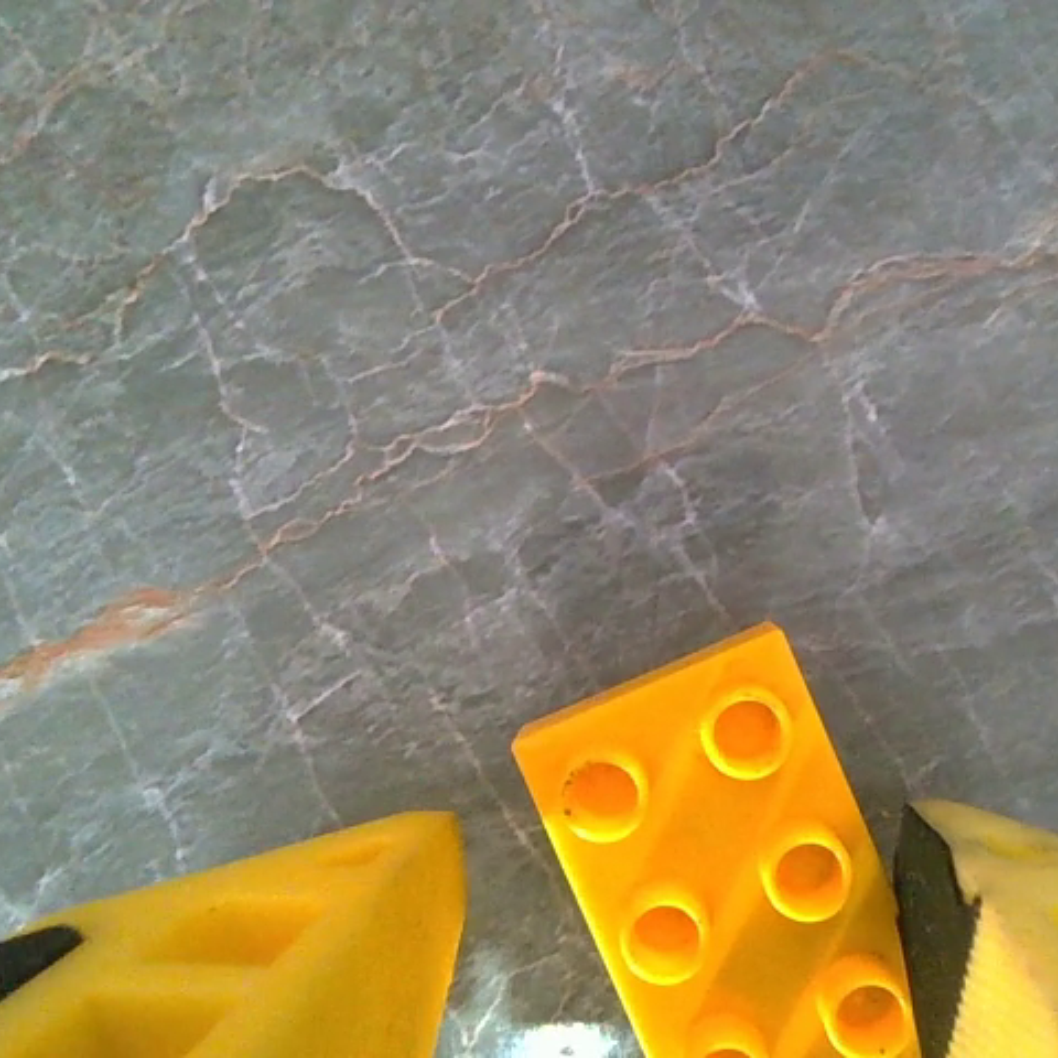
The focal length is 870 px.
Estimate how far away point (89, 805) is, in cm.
10.1
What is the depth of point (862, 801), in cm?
10.2
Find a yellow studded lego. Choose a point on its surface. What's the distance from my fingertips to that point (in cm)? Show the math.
Where the fingertips would meet: at (665, 852), depth ≈ 9.4 cm
Yellow studded lego: at (721, 849), depth ≈ 9.0 cm
Forward = object depth − fingertip depth = 9.0 − 9.4 = -0.4 cm
Right of the fingertips ≈ 0.6 cm
Down from the fingertips ≈ -0.1 cm
Total distance = √(forward² + right² + down²) = √((-0.4)² + 0.6² + (-0.1)²) = 0.7 cm
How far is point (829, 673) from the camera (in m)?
0.10
